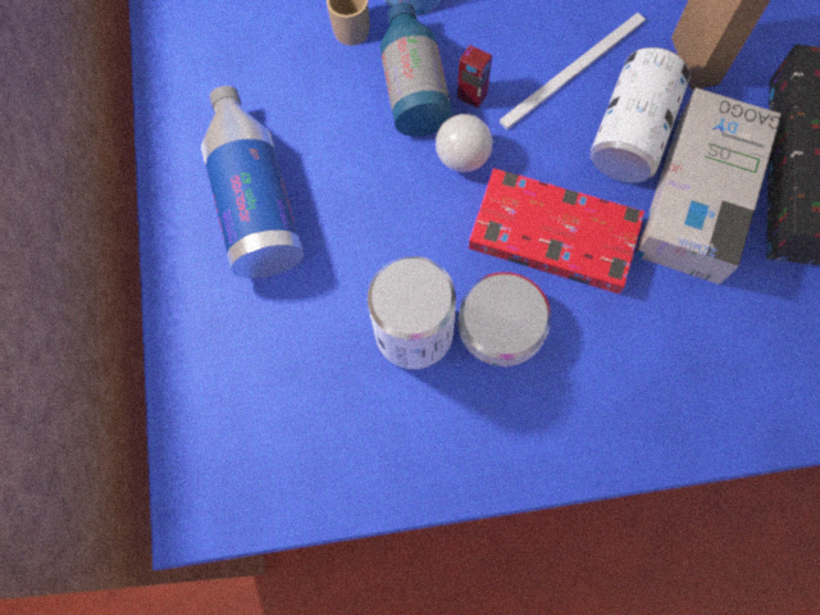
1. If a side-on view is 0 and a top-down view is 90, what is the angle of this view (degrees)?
72°
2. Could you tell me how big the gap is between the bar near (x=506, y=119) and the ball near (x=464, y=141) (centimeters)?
3 cm
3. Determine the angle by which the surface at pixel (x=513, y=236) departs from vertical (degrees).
90°
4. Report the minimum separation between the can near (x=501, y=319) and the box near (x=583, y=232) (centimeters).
2 cm
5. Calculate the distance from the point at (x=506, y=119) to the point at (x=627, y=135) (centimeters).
13 cm
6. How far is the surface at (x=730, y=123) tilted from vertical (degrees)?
90°
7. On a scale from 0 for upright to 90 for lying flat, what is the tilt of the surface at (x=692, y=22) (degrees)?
0°
